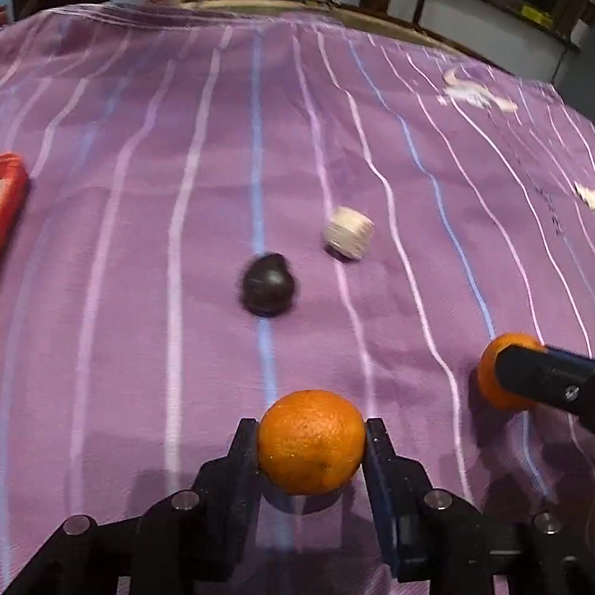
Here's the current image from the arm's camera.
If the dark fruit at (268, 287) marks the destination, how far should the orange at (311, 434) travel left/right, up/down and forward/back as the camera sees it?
left: 19 millimeters, then up: 49 millimeters, then forward: 60 millimeters
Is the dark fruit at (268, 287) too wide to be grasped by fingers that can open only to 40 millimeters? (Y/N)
N
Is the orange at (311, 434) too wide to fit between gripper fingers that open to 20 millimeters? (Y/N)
Y
